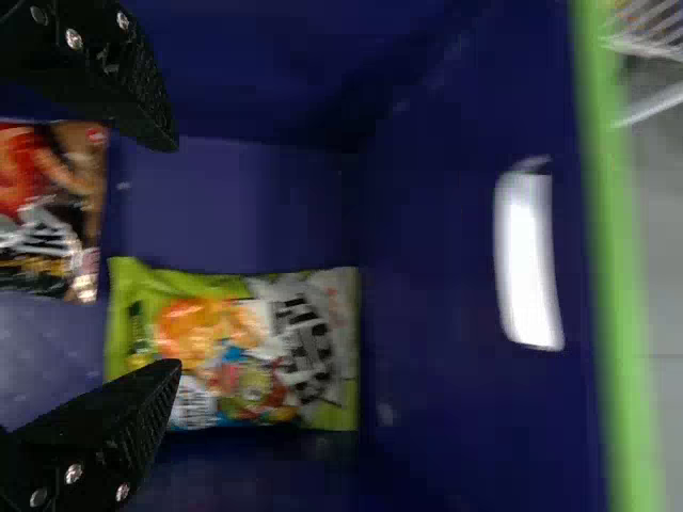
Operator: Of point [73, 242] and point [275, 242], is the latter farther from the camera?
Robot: yes
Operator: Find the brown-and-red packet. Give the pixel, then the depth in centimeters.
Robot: [47, 208], 35 centimetres
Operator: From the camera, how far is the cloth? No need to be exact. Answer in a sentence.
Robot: I'd need a view that shows the cloth, and this one doesn't.
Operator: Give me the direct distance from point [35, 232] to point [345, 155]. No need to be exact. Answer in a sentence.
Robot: Taking depth into account, point [35, 232] and point [345, 155] are 29 centimetres apart.
